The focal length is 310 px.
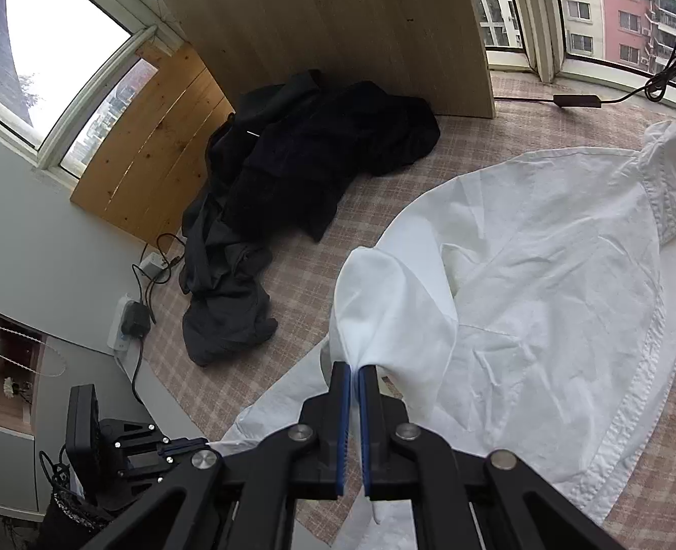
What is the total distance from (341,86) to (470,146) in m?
0.226

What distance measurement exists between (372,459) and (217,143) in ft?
1.600

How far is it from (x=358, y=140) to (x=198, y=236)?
0.275m

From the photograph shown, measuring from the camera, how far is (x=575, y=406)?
0.162 m

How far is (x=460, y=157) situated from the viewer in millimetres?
343

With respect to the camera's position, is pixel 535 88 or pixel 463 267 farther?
pixel 535 88

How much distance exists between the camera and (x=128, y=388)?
23.32 inches

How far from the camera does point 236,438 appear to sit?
0.341 metres

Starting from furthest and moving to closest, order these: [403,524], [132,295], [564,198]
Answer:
[132,295] > [564,198] > [403,524]

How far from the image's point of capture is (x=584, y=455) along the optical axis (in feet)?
0.470

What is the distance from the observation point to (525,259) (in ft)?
0.768

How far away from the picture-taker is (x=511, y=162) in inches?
11.35

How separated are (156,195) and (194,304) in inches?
12.17

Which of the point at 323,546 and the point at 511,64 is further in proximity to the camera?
the point at 511,64

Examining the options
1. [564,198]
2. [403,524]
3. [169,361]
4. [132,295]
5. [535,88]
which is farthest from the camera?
[132,295]

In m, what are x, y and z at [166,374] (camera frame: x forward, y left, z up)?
(0.464, 0.303, -0.169)

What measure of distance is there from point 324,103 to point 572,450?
44.8 centimetres

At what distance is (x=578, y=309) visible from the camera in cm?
19.0

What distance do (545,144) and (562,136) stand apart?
31 millimetres

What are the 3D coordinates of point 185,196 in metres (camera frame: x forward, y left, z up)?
(0.633, 0.348, 0.181)

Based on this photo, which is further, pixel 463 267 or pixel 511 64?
pixel 511 64

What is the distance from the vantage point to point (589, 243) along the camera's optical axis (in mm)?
203

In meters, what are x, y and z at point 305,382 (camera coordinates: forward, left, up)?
(0.317, 0.035, -0.114)
